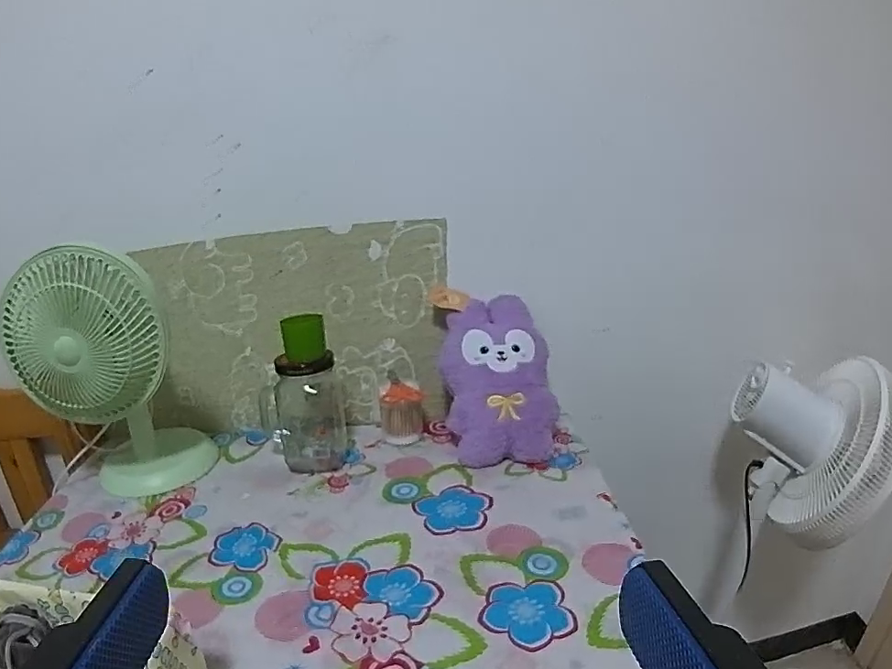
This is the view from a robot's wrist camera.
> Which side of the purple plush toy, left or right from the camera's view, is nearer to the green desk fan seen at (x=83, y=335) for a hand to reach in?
left
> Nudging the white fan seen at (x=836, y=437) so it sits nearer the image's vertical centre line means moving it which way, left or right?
left
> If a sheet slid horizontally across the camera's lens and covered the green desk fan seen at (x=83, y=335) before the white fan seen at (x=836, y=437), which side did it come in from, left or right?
left
